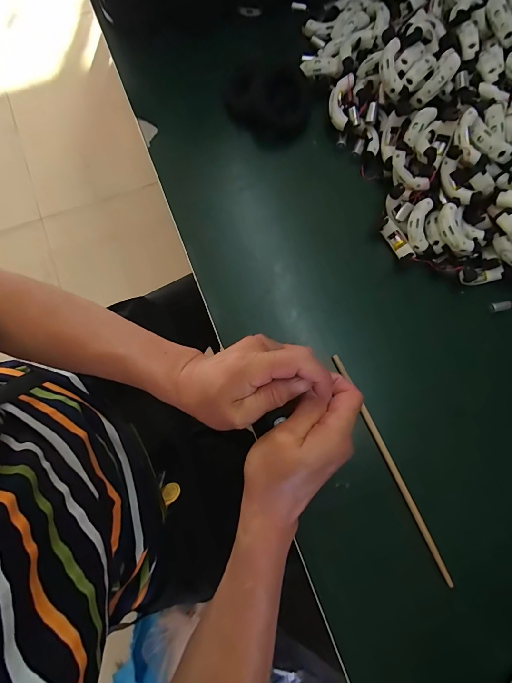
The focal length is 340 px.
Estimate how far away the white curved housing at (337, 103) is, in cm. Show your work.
Opposite edges: (350, 72), (340, 131)
Real size ≈ 6.6 cm
Size in pixels = sqrt((350 - 340)^2 + (131 - 72)^2) = 60 px
Distance from the camera = focal length * real size / size in pixels = 340 * 6.6 / 60 = 37.4 cm
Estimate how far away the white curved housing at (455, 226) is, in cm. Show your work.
Opposite edges: (445, 203), (464, 256)
Real size ≈ 5.6 cm
Size in pixels = sqrt((464 - 445)^2 + (256 - 203)^2) = 56 px
Distance from the camera = focal length * real size / size in pixels = 340 * 5.6 / 56 = 34.0 cm
